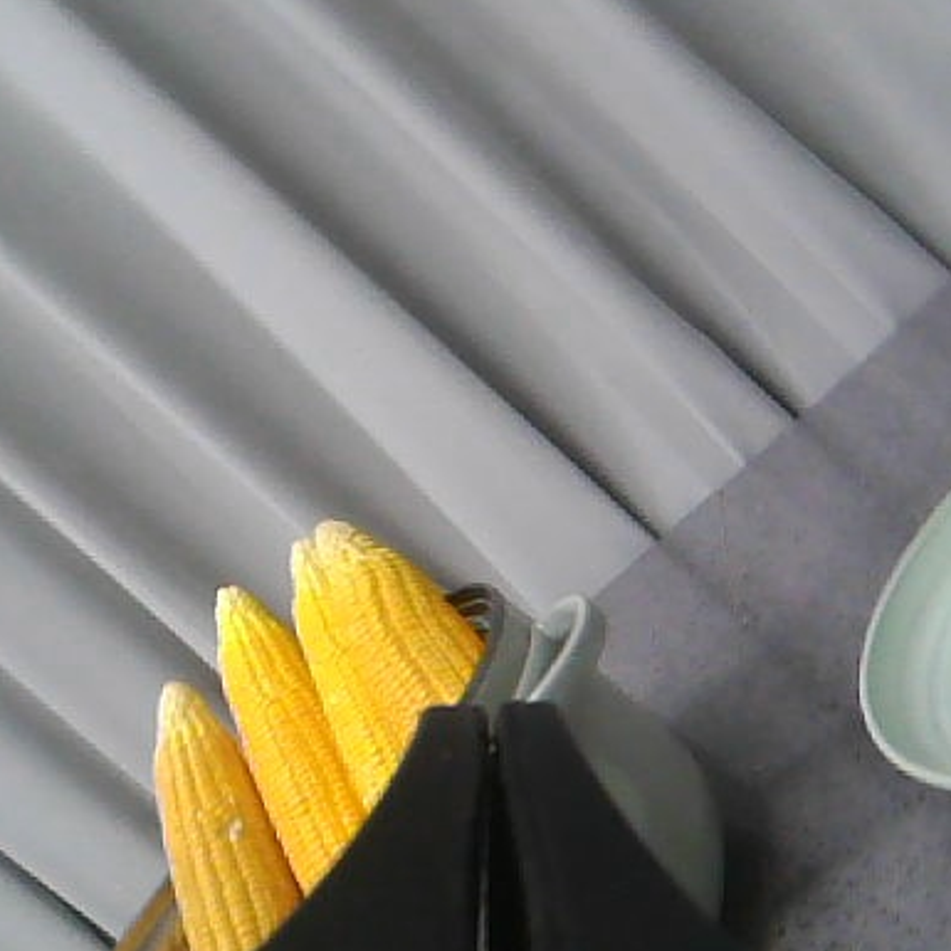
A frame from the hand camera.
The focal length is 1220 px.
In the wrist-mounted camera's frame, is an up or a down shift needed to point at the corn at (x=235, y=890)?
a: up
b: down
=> b: down
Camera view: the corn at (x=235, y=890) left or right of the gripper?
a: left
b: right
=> a: left
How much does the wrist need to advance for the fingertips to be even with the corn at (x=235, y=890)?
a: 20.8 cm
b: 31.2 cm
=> b: 31.2 cm
